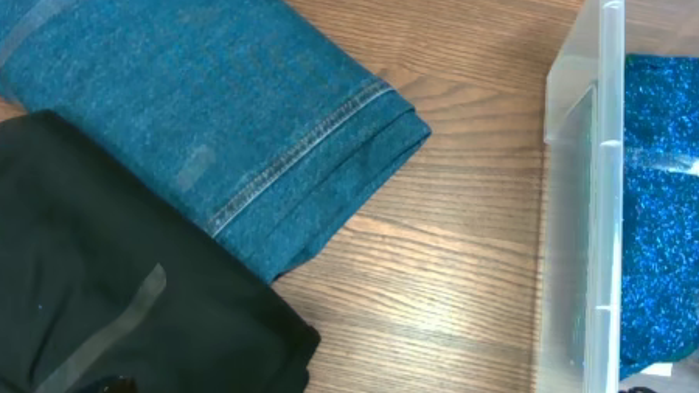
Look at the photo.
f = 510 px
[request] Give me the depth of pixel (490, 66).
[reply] 405 mm
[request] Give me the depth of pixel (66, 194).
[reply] 299 mm
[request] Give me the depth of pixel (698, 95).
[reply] 326 mm
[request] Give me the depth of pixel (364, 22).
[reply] 417 mm
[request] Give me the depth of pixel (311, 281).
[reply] 351 mm
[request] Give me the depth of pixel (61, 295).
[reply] 308 mm
